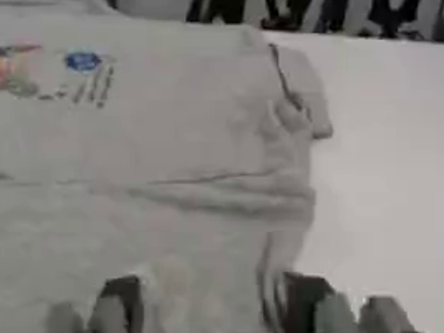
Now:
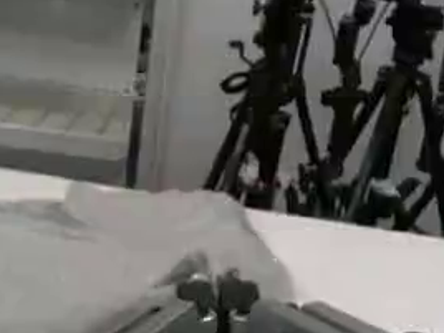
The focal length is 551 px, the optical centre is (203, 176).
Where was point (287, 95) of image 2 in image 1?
out of view
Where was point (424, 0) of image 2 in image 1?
out of view
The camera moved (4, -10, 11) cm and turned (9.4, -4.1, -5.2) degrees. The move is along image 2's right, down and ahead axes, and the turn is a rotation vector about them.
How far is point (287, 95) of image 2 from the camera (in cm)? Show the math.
Match in image 1: out of view, so can't triangulate
Estimated depth ≈ 96.3 cm
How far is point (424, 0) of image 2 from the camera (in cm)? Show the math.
Match in image 1: out of view, so can't triangulate
Estimated depth ≈ 105.2 cm
